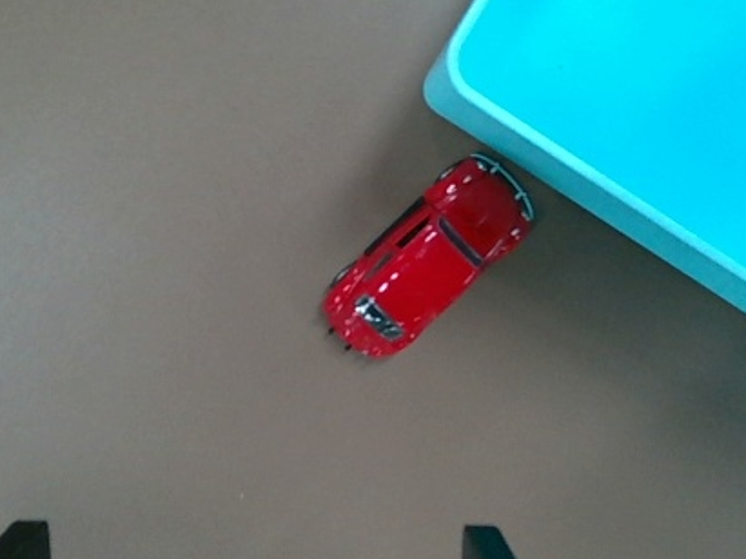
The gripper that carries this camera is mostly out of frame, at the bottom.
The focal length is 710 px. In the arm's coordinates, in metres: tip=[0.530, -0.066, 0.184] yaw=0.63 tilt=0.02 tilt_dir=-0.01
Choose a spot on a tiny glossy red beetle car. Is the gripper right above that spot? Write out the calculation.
Tiny glossy red beetle car: at (472, 218)
Going straight down, the gripper lands at: (277, 357)
Gap right in the picture ≈ 0.090 m
Gap up in the picture ≈ 0.069 m
Picture right, in the arm's axes = (cos(yaw), sin(yaw)) = (cos(0.63), sin(0.63)) = (0.808, 0.589)
Picture up, in the arm's axes = (-sin(yaw), cos(yaw)) = (-0.589, 0.808)
Move = gap right * picture right + gap up * picture up = 0.090 * (0.808, 0.589) + 0.069 * (-0.589, 0.808) = (0.032, 0.109) m
Target = tip + move = (0.530, -0.066) + (0.032, 0.109) = (0.562, 0.043) m
Distance to move = sqrt(0.032^2 + 0.109^2) = 0.114 m
Lined up (within 0.02 m)? 0.114 >= 0.02, so no
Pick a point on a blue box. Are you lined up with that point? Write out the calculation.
Blue box: at (665, 48)
Going straight down, the gripper lands at: (277, 357)
Gap right in the picture ≈ 0.189 m
Gap up in the picture ≈ 0.149 m
Picture right, in the arm's axes = (cos(yaw), sin(yaw)) = (cos(0.63), sin(0.63)) = (0.808, 0.589)
Picture up, in the arm's axes = (-sin(yaw), cos(yaw)) = (-0.589, 0.808)
Move = gap right * picture right + gap up * picture up = 0.189 * (0.808, 0.589) + 0.149 * (-0.589, 0.808) = (0.065, 0.232) m
Target = tip + move = (0.530, -0.066) + (0.065, 0.232) = (0.595, 0.166) m
Distance to move = sqrt(0.065^2 + 0.232^2) = 0.241 m
Lined up (within 0.02 m)? 0.241 >= 0.02, so no
